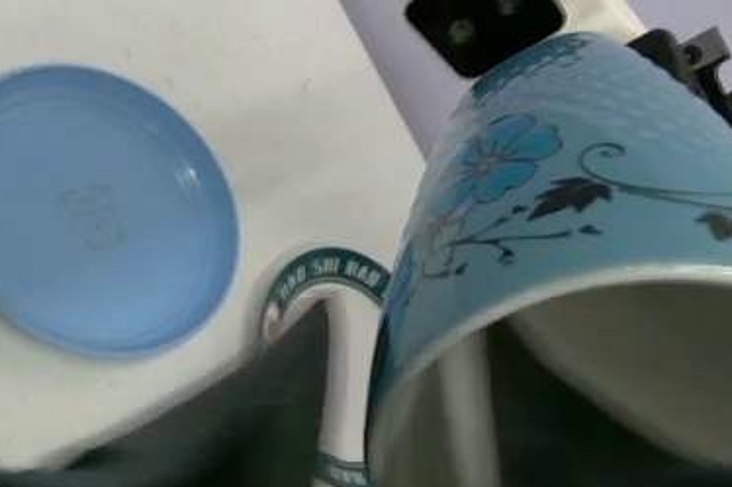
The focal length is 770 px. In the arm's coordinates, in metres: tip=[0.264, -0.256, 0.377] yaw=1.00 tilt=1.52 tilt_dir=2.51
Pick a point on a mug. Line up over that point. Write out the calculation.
Mug: pixel (597, 180)
Going straight down, the gripper lands at: (407, 315)
Offset right in the image ≈ -0.014 m, ignoring height (the point only appears right of the landing spot because of the viewpoint)
Offset up in the image ≈ -0.002 m
Image right, in the arm's axes = (cos(yaw), sin(yaw)) = (cos(1.00), sin(1.00)) = (0.540, 0.841)
Image up, in the arm's axes = (-sin(yaw), cos(yaw)) = (-0.841, 0.540)
Move = offset right × image right + offset up × image up = -0.014 × (0.540, 0.841) + (-0.002) × (-0.841, 0.540) = (-0.006, -0.013) m
New position = tip + move = (0.264, -0.256) + (-0.006, -0.013) = (0.258, -0.269) m
Length of the move = √((-0.006)² + (-0.013)²) = 0.014 m
Lined up before the move (within 0.02 m)? 0.014 < 0.02, so yes
